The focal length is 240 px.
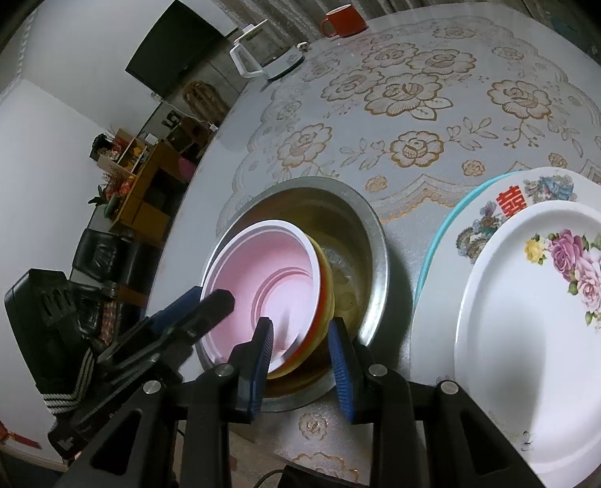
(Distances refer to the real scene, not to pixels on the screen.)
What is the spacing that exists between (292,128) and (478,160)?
0.919 feet

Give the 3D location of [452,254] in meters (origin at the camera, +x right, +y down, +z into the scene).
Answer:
(0.084, 0.005, 0.114)

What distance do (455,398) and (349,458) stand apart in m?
0.12

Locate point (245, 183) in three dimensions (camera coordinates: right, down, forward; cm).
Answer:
(-8.4, -9.4, 35.9)

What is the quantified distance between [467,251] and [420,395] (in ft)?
0.28

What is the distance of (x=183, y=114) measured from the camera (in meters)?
2.12

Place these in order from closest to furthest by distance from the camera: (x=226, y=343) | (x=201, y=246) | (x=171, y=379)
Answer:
(x=171, y=379) → (x=226, y=343) → (x=201, y=246)

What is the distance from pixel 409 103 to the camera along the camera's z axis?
23.6 centimetres

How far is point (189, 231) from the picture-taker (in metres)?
0.41

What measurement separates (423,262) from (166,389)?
172mm

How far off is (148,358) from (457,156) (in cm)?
27.4

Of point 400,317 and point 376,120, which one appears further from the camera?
point 376,120

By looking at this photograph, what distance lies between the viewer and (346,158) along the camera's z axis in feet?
0.83

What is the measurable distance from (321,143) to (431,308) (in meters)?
0.25

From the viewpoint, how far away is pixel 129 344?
145mm

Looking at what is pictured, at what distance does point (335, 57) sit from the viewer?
16.82 inches

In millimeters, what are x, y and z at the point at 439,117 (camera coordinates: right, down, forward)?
(149, -139, 203)

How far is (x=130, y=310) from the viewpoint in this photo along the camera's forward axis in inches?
75.49

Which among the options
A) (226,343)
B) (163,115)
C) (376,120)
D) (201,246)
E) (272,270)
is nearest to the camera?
(226,343)

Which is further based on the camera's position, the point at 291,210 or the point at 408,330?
the point at 291,210

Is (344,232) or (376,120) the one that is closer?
(344,232)

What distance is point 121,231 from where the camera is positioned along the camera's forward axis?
86.48 inches

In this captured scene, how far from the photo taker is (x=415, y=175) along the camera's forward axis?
194mm
